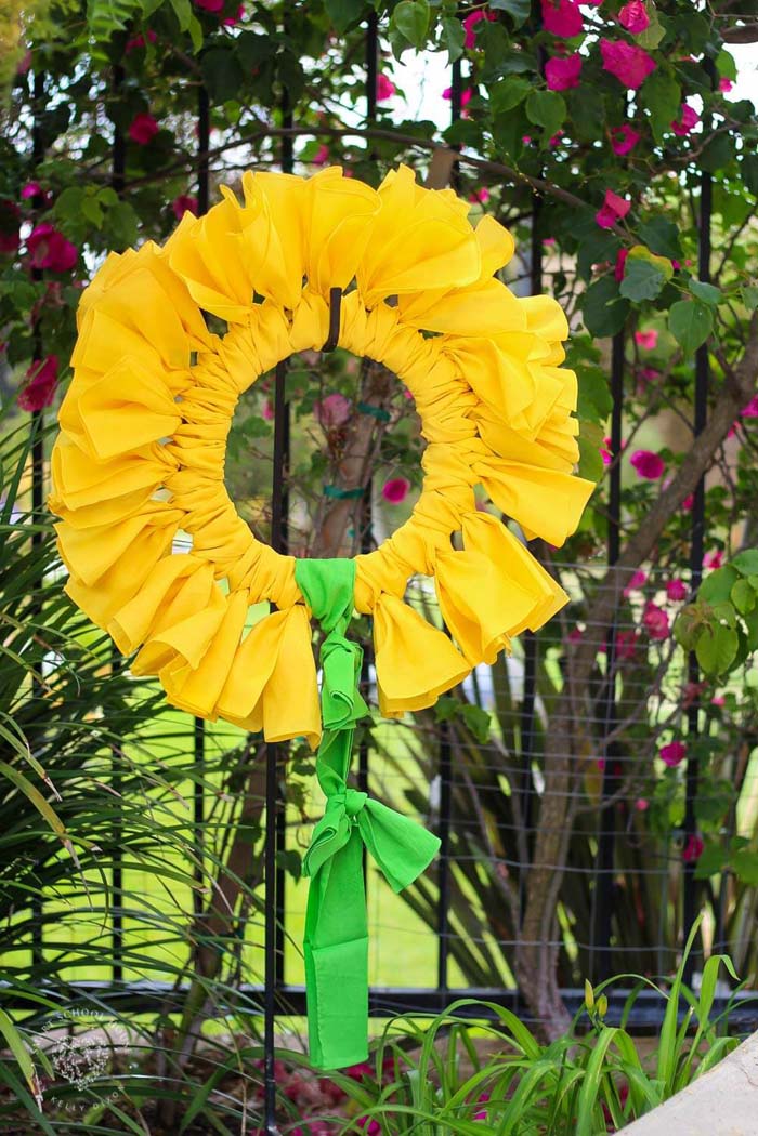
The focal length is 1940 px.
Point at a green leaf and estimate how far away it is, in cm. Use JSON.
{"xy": [662, 101], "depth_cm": 264.5}
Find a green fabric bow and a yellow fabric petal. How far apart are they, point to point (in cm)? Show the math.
Green fabric bow: pixel (345, 839), depth ≈ 213.7 cm
Yellow fabric petal: pixel (417, 241), depth ≈ 214.4 cm
Gap across the image ≈ 66.5 cm
Depth gap = 214.4 - 213.7 = 0.7 cm
Straight-line distance = √(gap across the image² + depth gap²) = √(66.5² + 0.7²) = 66.5 cm
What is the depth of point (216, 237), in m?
2.11
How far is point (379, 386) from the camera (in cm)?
290.7
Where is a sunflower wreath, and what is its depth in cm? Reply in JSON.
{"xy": [180, 486], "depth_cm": 215.3}
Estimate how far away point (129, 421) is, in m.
2.10
